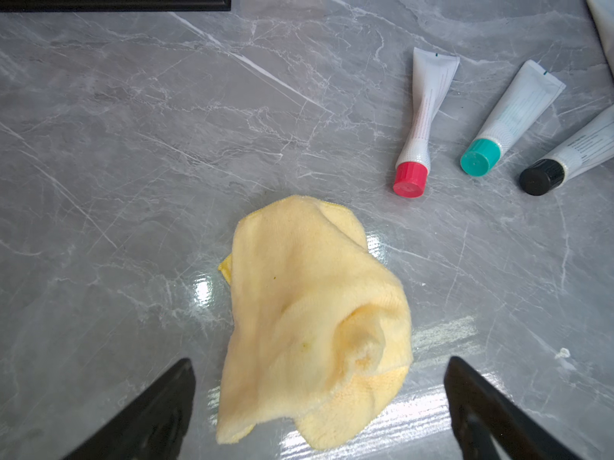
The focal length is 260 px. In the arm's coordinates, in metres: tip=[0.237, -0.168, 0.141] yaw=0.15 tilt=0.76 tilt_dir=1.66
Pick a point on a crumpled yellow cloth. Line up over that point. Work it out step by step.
Crumpled yellow cloth: at (312, 310)
Where the gripper would land: (317, 344)
Offset right in the image ~ -0.004 m
Offset up in the image ~ 0.020 m
Image right, in the arm's axes = (cos(yaw), sin(yaw)) = (cos(0.15), sin(0.15)) = (0.989, 0.149)
Image up, in the arm's axes = (-sin(yaw), cos(yaw)) = (-0.149, 0.989)
Move = offset right * image right + offset up * image up = -0.004 * (0.989, 0.149) + 0.020 * (-0.149, 0.989) = (-0.007, 0.019) m
Goal = tip + move = (0.237, -0.168) + (-0.007, 0.019) = (0.230, -0.149) m
Length of the move = sqrt((-0.007)**2 + 0.019**2) = 0.02025 m
Already lined up (within 0.02 m)? 0.02025 >= 0.02, so no
